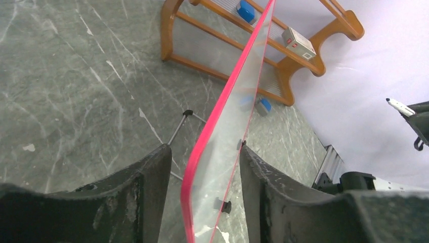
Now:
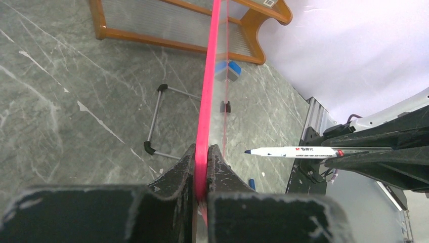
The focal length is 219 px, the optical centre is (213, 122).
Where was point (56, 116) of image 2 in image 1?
[122, 117]
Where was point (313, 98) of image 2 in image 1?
[331, 146]
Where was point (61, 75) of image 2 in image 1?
[131, 84]
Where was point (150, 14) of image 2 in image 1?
[204, 46]
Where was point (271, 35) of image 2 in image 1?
[303, 82]
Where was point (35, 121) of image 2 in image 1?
[107, 118]
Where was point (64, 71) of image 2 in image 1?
[133, 81]
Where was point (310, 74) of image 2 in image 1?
[332, 124]
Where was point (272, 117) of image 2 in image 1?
[291, 156]
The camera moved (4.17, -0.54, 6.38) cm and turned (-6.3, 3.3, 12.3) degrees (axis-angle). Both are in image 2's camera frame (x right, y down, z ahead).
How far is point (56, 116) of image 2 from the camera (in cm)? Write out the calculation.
In image 1: (122, 117)
Lens distortion: small
Corrected for the turn = (122, 117) rotated by (6.3, -3.3, -12.3) degrees = (105, 114)
Shift in x = 105 - 56 = 49 px
Pixels from centre = 105 - 213 = -108 px
Depth = (focal length * move right - pixels from centre * move ahead) / shift = (219 * 4.17 - (-108) * 6.38) / 49 = (913.23 - (-689.04)) / 49 = 1602.27 / 49 = 32.7 cm
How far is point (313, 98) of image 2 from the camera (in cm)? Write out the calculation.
In image 1: (331, 146)
Lens distortion: small
Corrected for the turn = (331, 146) rotated by (6.3, -3.3, -12.3) degrees = (315, 98)
Shift in x = 315 - 313 = 2 px, too small to triangulate
Depth by eye: about 84.2 cm
